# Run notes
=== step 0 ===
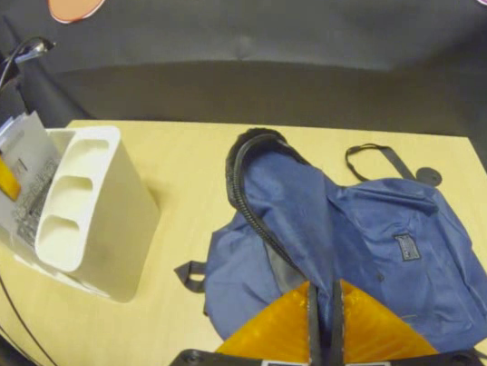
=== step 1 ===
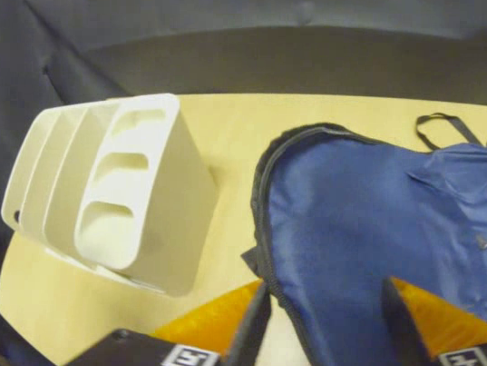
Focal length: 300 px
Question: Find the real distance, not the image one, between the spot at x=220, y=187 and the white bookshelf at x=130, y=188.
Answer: Somewhere around 0.164 m.

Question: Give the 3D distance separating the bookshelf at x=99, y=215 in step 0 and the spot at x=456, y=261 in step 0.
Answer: 0.419 m or so.

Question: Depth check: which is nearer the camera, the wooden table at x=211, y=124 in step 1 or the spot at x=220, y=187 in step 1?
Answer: The spot at x=220, y=187 in step 1, I think.

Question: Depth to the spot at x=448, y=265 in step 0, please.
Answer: Around 0.276 m.

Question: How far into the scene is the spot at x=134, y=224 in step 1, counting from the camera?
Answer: It's roughly 0.235 m from the lens.

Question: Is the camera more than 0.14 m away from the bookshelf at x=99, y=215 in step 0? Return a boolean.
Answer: True

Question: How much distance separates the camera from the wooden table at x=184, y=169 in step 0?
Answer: Around 0.517 m.

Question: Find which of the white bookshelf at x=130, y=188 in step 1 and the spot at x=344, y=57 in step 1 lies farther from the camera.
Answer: The spot at x=344, y=57 in step 1 is further away.

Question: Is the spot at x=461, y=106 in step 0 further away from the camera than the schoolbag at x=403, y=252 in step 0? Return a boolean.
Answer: True

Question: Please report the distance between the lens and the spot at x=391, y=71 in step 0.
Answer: Roughly 0.393 m from the viewpoint.

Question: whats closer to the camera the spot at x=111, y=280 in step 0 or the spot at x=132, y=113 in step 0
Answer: The spot at x=111, y=280 in step 0 is nearer.

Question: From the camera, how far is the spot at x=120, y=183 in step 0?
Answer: 0.346 m, roughly.

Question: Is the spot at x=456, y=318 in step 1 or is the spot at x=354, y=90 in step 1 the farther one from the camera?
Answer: The spot at x=354, y=90 in step 1 lies farther out.

